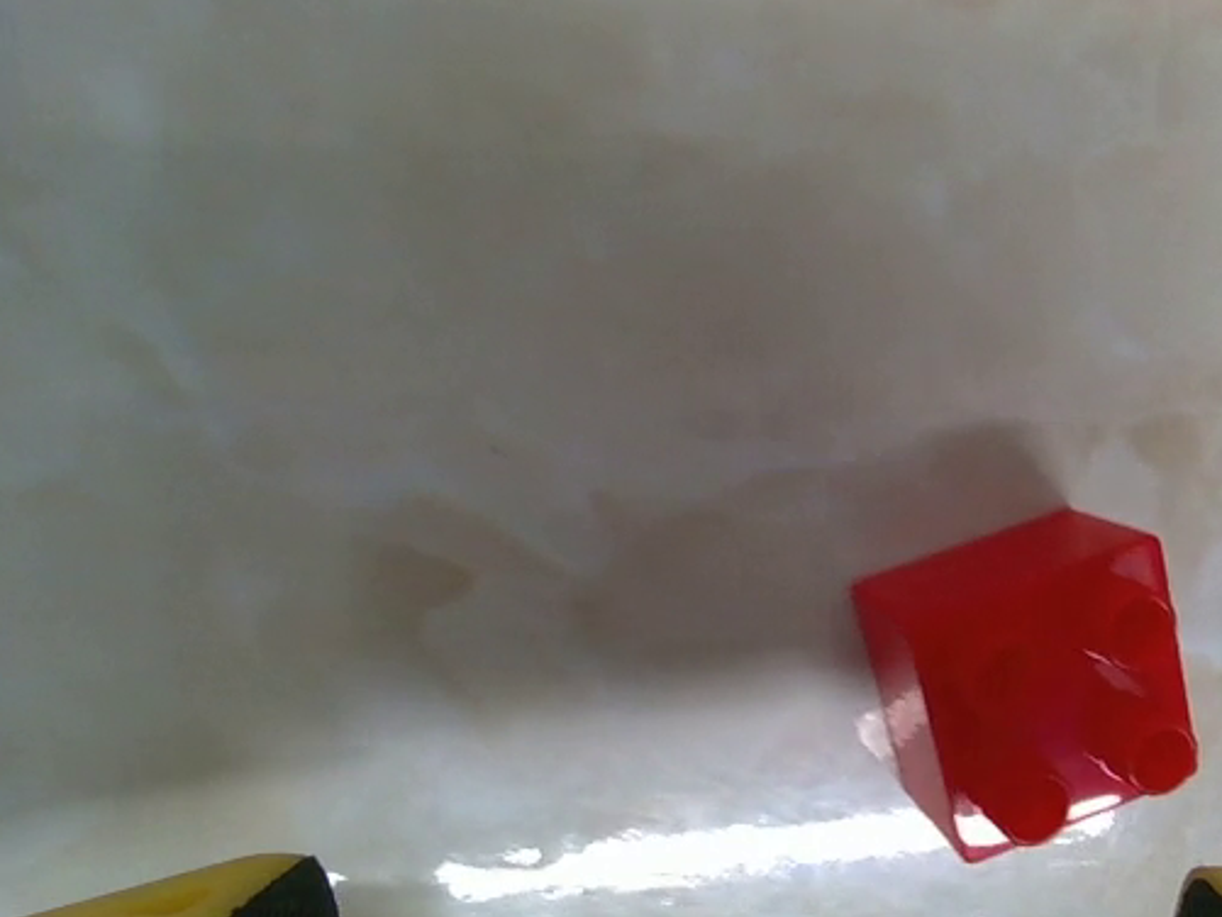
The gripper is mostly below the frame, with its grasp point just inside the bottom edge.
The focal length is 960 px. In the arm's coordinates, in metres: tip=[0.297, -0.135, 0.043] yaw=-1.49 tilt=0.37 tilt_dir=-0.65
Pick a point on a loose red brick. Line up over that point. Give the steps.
Loose red brick: at (1028, 674)
Spot straight below the gripper: (691, 785)
Gap right in the image ≈ 0.033 m
Gap up in the image ≈ 0.019 m
Image right, in the arm's axes = (cos(yaw), sin(yaw)) = (cos(-1.49), sin(-1.49)) = (0.081, -0.997)
Image up, in the arm's axes = (-sin(yaw), cos(yaw)) = (0.997, 0.081)
Move = gap right × image right + gap up × image up = 0.033 × (0.081, -0.997) + 0.019 × (0.997, 0.081) = (0.022, -0.031) m
Target = tip + move = (0.297, -0.135) + (0.022, -0.031) = (0.319, -0.166) m
Distance to move = √(0.022² + (-0.031)²) = 0.038 m
Lined up already (within 0.02 m)? 0.038 ≥ 0.02, so no
